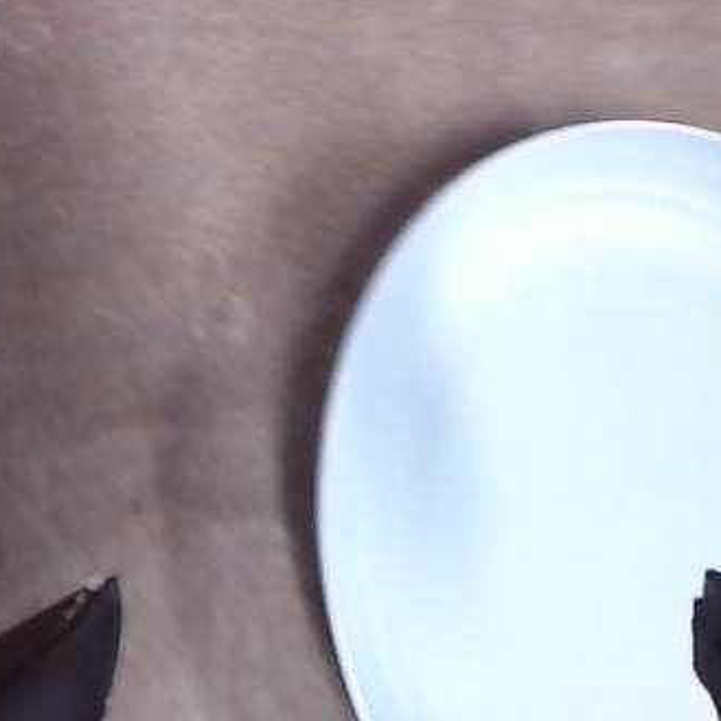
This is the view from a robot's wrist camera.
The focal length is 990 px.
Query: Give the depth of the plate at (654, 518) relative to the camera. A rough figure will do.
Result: Roughly 26 centimetres.
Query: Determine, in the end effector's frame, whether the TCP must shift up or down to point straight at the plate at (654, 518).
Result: Down.
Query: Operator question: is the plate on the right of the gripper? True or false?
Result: True.
